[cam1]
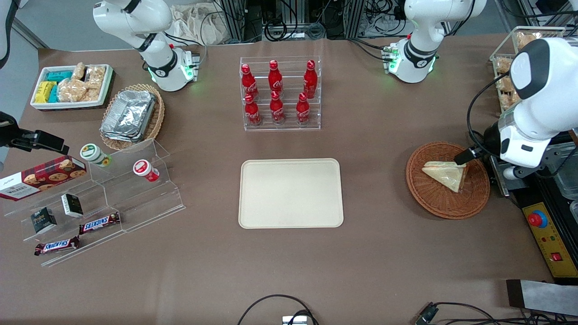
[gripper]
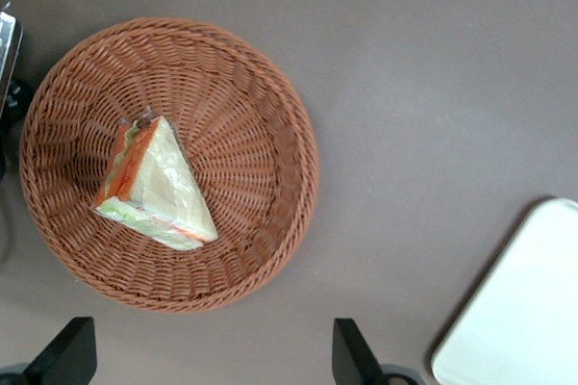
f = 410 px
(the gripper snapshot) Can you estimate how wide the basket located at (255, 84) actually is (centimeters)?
29.0 cm
